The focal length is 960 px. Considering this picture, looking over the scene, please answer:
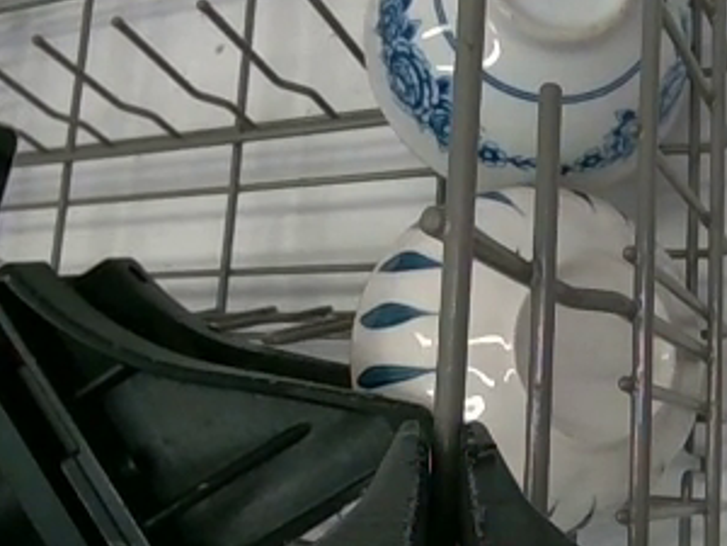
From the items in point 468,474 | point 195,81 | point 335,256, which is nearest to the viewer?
point 468,474

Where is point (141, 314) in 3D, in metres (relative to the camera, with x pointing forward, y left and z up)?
(0.265, 0.060, -0.011)

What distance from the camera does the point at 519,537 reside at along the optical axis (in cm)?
9.6

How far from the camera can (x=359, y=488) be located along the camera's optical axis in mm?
231

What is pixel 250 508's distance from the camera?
0.780 feet

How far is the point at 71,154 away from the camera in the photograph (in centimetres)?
53.3

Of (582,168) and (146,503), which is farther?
(582,168)

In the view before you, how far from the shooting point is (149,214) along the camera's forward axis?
1.673ft

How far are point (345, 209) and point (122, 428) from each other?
223 mm

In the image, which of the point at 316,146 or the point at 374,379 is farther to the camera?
the point at 316,146

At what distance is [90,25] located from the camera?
558 millimetres

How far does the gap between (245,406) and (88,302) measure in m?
0.058

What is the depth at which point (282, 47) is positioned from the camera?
48.4 cm

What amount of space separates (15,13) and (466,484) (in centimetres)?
55.4

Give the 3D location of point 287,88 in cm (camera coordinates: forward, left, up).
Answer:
(46.2, 3.5, 8.7)

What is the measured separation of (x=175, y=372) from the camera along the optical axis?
236 millimetres

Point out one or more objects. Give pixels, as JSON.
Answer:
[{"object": "upright rack wire", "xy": [481, 76]}]

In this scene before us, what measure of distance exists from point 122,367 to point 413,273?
8.1 centimetres
